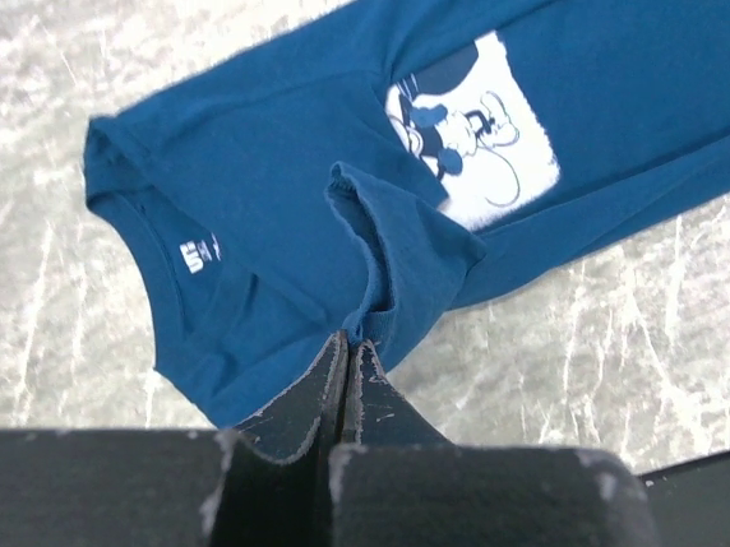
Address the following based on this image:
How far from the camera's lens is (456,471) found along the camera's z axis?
0.032 meters

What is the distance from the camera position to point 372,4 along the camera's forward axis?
1.377ft

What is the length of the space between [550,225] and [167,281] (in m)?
0.313

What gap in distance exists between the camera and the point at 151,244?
1.320 feet

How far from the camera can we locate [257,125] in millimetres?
407

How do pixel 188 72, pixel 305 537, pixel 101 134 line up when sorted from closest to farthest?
pixel 305 537 → pixel 101 134 → pixel 188 72

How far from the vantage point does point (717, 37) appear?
424mm

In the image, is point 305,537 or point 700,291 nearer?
point 305,537

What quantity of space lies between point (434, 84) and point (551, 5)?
0.124m

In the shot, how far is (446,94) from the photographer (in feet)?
1.375

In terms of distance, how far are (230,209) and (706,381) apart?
413 mm

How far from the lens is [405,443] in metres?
0.075

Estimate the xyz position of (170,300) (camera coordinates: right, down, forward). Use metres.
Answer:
(-0.155, 0.022, 0.399)

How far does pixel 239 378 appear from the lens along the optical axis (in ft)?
1.293

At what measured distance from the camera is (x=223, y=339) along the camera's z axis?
1.300 ft

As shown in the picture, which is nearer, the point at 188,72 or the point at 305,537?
the point at 305,537

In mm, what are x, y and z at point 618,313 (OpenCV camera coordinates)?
(209, 33, 405)

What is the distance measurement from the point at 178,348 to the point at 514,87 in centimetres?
35.0

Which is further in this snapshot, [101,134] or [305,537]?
[101,134]

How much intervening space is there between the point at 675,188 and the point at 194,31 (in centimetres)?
42.5

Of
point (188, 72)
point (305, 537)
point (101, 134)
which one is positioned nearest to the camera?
point (305, 537)

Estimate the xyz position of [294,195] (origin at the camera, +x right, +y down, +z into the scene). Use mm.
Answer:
(-56, -62, 403)

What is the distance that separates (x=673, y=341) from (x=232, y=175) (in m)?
0.384
